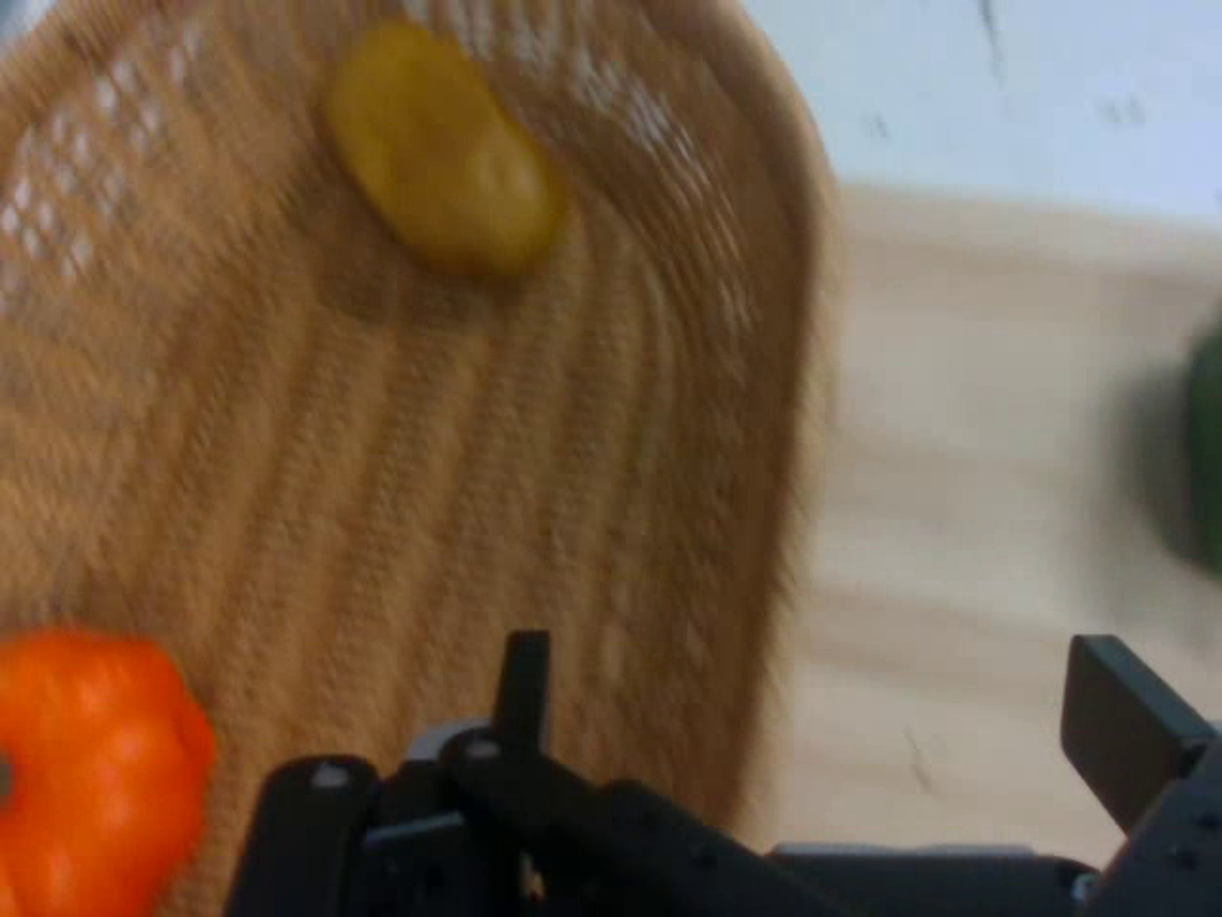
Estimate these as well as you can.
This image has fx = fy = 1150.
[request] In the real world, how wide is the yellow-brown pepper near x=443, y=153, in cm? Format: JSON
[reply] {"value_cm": 4.9}
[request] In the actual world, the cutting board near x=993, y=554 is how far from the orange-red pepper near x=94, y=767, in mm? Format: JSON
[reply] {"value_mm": 259}
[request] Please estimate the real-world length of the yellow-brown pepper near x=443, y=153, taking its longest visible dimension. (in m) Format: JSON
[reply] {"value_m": 0.089}
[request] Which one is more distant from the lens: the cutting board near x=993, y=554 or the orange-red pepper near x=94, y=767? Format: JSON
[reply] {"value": "cutting board"}
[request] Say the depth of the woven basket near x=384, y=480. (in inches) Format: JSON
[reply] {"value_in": 14.5}
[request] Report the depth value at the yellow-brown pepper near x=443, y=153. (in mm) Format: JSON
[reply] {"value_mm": 343}
